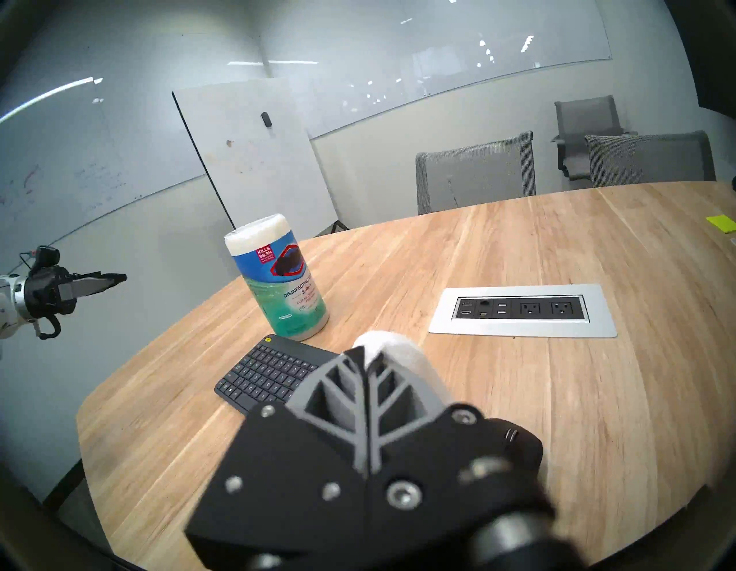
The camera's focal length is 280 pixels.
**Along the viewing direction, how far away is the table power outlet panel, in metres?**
0.349 meters

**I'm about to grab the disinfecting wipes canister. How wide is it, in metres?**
0.100 meters

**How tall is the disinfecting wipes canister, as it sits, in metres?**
0.212 meters

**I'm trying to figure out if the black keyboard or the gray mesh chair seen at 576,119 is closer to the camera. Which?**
the black keyboard

